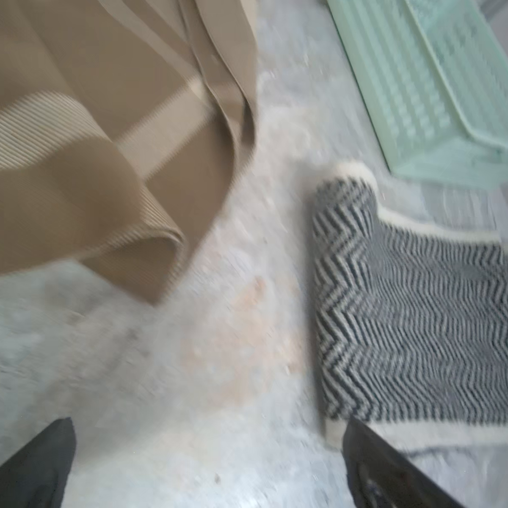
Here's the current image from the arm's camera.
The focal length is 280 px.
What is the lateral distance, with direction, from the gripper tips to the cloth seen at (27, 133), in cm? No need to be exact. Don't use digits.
eleven centimetres left
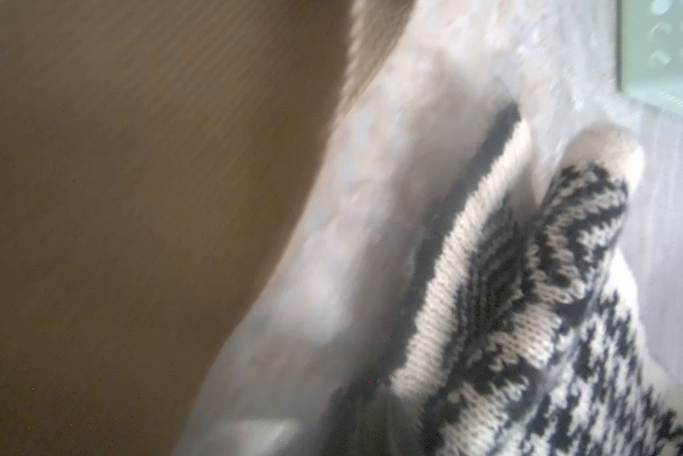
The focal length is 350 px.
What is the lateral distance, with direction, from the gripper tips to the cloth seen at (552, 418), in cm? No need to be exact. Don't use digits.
six centimetres right
